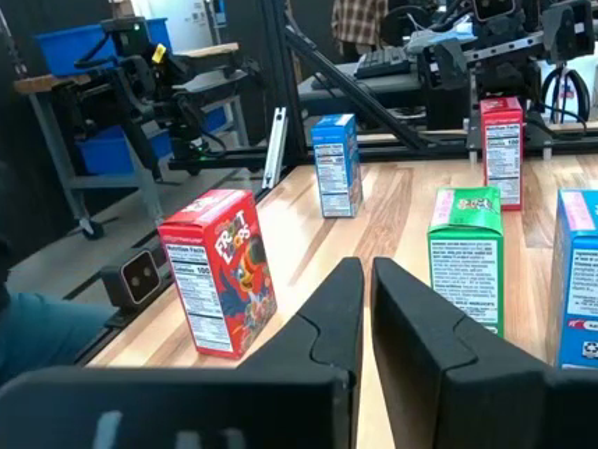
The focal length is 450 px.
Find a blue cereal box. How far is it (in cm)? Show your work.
Location: (336, 151)
Edges: (332, 116), (342, 216)
Size in the image = sqrt((342 - 332)**2 + (216 - 116)**2) = 100 px
Actual size ~ 12.7 cm
Depth = focal length * actual size / size in the image = 450 * 12.7 / 100 = 57.1 cm
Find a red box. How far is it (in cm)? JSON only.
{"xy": [212, 240], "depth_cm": 32.9}
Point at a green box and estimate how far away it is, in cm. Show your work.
Location: (466, 246)
Edges: (430, 262), (502, 261)
Size in the image = sqrt((502 - 430)**2 + (262 - 261)**2) = 72 px
Actual size ~ 4.0 cm
Depth = focal length * actual size / size in the image = 450 * 4.0 / 72 = 25.0 cm
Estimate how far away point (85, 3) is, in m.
2.51
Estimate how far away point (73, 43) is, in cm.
208.5
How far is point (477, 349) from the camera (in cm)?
6.3
